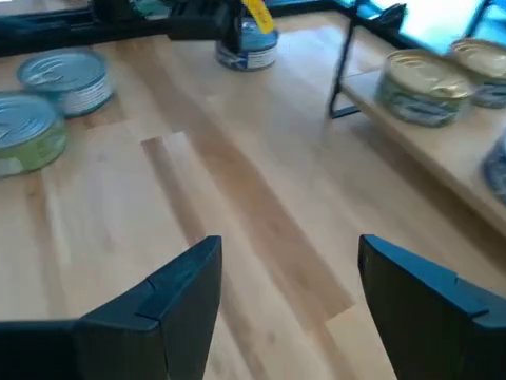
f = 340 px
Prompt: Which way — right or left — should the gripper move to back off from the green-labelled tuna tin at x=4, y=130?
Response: right

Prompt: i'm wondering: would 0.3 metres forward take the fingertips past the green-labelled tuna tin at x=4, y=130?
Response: yes

